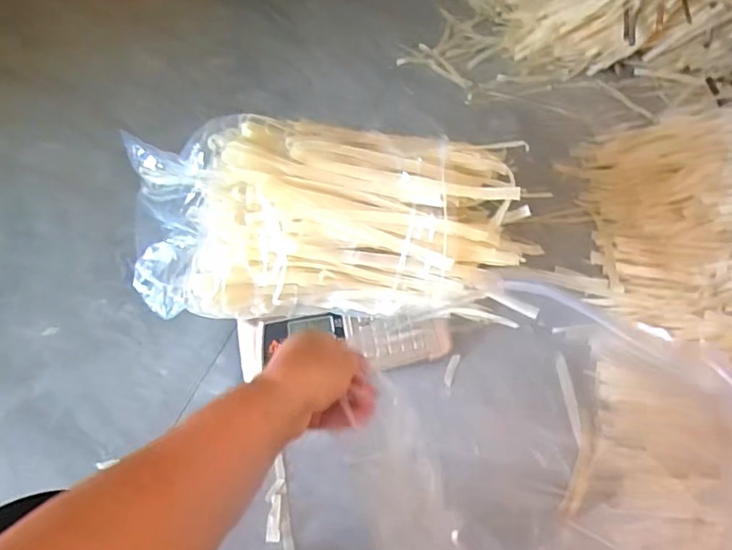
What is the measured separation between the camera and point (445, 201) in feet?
2.283

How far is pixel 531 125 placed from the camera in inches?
55.35

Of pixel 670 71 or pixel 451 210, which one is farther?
pixel 670 71

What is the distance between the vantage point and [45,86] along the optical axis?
1.436m

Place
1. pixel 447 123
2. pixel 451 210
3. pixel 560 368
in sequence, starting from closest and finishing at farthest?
pixel 451 210, pixel 560 368, pixel 447 123

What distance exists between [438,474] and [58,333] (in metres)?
0.671

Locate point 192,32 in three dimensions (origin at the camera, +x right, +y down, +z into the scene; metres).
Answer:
(-0.539, -0.753, 1.706)

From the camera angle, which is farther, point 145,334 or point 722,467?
point 145,334

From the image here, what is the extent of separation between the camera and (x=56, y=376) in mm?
859

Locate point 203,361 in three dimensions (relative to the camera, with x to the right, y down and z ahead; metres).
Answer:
(-0.269, 0.143, 0.909)

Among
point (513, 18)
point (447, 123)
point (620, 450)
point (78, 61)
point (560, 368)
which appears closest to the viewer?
point (620, 450)

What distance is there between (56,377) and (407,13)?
5.034 ft

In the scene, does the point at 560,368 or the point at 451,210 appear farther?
the point at 560,368

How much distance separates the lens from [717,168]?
111.7cm

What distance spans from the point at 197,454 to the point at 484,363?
69.5 cm

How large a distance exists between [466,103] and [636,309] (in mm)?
727

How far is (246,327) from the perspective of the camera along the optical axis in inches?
34.15

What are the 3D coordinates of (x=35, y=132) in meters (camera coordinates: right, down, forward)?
(-0.776, -0.335, 1.285)

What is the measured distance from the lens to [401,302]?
0.770 meters

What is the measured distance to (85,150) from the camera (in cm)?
124.2

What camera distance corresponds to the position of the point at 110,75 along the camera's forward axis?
4.957 feet

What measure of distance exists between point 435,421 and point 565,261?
0.458 metres

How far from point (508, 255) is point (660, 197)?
23.05 inches
